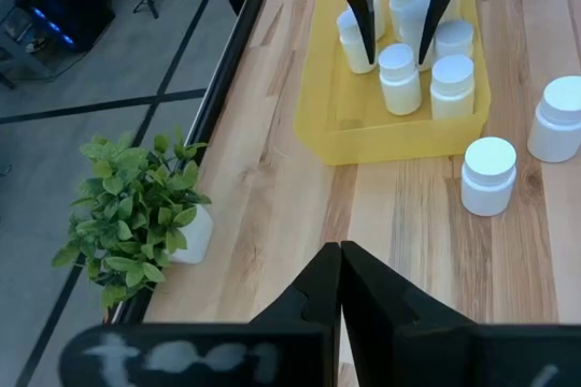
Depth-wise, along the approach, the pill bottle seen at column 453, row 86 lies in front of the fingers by 0.231 metres.
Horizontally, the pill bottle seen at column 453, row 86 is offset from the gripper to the right.
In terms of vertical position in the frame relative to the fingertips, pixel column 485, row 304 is further down.
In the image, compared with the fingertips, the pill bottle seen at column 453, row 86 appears higher.
